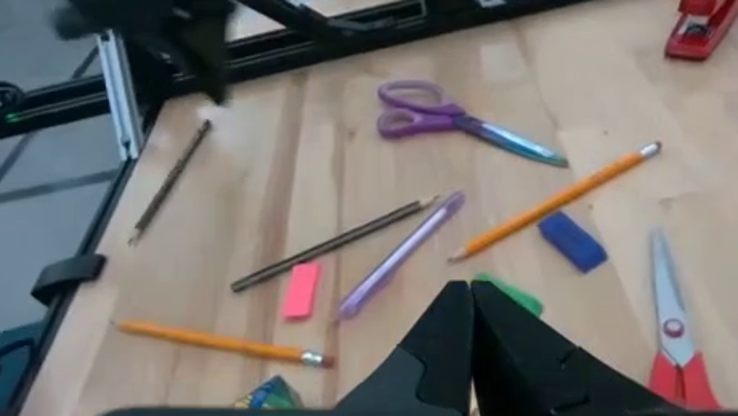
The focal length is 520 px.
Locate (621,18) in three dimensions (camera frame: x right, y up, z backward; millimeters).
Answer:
(262, 196, -516)

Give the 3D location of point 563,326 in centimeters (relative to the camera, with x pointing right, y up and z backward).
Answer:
(11.9, -7.2, -30.7)

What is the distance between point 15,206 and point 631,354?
2470 mm

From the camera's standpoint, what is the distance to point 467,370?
67 millimetres

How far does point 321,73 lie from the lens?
1.961ft

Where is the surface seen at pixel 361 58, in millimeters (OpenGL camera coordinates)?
(-7, 170, -597)

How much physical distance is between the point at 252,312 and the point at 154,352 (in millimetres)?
74

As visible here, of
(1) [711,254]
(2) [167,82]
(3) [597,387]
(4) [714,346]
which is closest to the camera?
(3) [597,387]

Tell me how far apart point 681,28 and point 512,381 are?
0.500 meters

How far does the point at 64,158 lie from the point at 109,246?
2.195 m

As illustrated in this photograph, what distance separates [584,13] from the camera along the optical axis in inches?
21.20

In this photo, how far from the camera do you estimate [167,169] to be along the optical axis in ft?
1.789

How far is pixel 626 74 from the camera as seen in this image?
17.81 inches

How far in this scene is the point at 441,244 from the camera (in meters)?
0.377

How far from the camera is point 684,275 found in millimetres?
305

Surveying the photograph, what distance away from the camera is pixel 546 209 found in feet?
1.207

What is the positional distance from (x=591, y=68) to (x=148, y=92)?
0.489 meters

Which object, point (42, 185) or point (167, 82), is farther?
point (42, 185)

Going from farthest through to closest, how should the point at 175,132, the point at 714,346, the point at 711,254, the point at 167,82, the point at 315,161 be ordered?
the point at 167,82 > the point at 175,132 > the point at 315,161 > the point at 711,254 > the point at 714,346

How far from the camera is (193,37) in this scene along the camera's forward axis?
15.60 inches

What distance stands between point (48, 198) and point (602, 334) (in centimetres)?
234.2

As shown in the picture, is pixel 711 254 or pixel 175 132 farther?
pixel 175 132

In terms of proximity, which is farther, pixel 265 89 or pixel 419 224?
pixel 265 89
